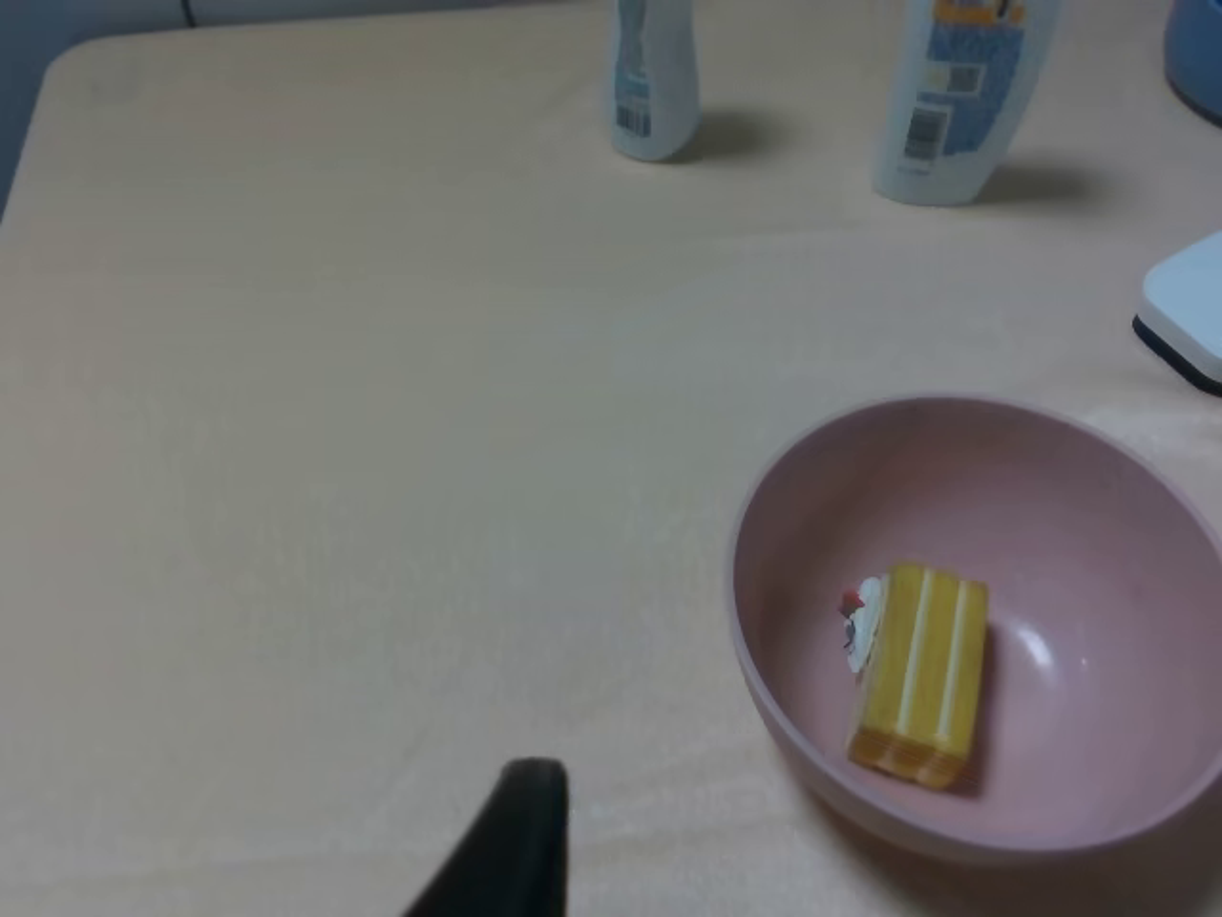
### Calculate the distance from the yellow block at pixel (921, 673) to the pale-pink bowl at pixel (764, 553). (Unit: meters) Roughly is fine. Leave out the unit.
0.06

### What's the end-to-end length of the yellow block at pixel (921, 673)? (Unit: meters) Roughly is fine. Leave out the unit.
0.07

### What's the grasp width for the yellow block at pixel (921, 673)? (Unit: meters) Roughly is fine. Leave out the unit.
0.04

